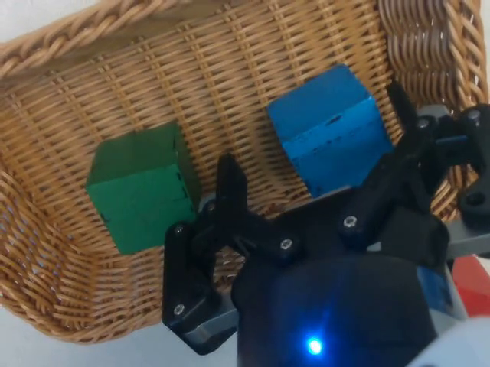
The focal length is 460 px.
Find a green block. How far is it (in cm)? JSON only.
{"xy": [142, 187], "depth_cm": 24.4}
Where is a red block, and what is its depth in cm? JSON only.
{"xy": [471, 283], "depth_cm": 33.8}
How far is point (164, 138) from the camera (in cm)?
26.5
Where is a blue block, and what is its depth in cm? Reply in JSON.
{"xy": [329, 134], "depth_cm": 23.7}
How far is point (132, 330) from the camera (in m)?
0.31
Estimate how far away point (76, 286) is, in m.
0.32
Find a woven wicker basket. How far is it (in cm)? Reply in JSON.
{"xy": [69, 252], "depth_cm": 32.2}
